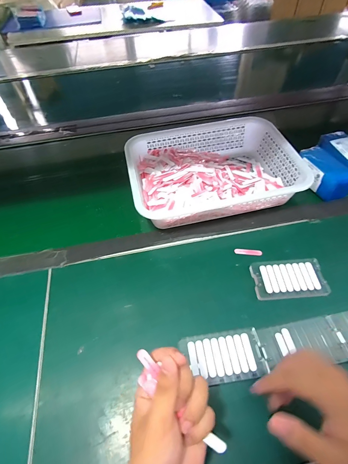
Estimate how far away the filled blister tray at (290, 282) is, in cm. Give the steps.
Endpoints: (254, 287), (326, 281)
Actual span ≈ 12.9 cm
Span in the image = √((326 - 254)² + (287 - 281)²) = 72 px
Focal length ≈ 250 px
Distance = focal length · actual span / span in the image = 250 · 12.9 / 72 = 44.8 cm
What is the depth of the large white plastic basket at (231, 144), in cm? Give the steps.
Endpoints: (133, 202), (310, 168)
Actual span ≈ 41.3 cm
Span in the image = √((310 - 133)² + (202 - 168)²) = 180 px
Distance = focal length · actual span / span in the image = 250 · 41.3 / 180 = 57.4 cm
